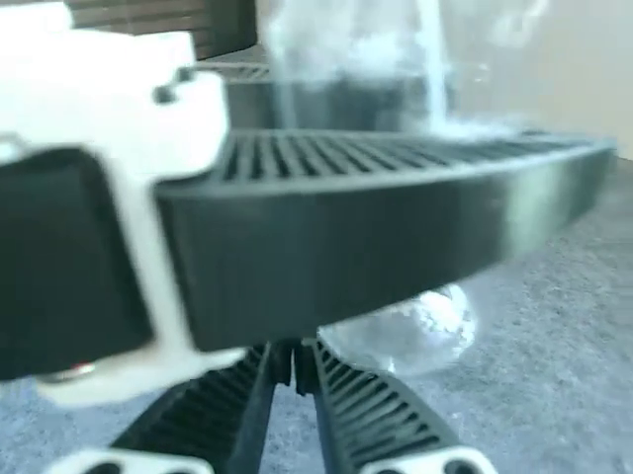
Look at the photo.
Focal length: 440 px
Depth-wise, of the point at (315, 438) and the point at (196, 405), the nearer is the point at (196, 405).
